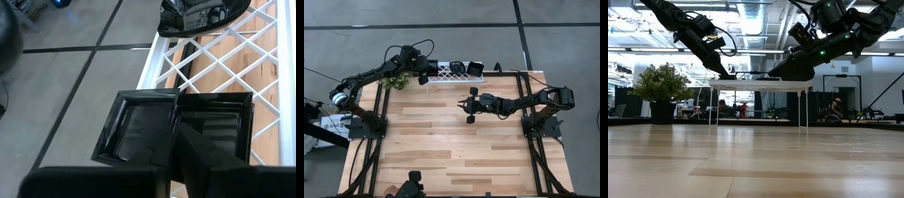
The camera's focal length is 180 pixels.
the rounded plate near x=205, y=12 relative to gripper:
right: 4cm / up: 8cm / forward: 10cm
